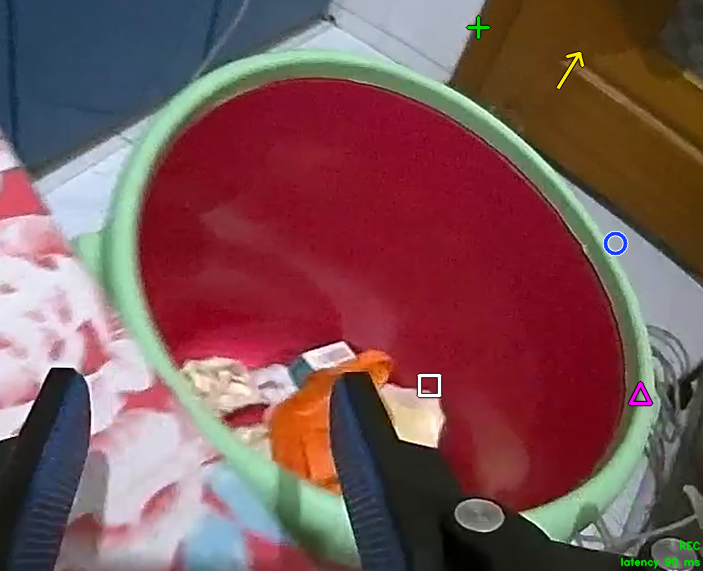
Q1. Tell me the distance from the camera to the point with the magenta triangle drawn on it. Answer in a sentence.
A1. The camera is 0.264m from the point with the magenta triangle drawn on it.

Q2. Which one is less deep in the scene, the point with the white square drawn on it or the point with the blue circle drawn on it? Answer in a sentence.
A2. The closer one is the point with the white square drawn on it.

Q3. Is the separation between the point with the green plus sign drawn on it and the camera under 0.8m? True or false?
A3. false

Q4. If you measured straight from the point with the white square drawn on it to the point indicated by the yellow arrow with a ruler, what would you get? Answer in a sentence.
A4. It comes to 0.859m.

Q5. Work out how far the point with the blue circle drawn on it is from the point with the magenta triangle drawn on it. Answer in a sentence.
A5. It's about 1.019m.

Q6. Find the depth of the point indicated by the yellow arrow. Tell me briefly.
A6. Approximately 1.086m.

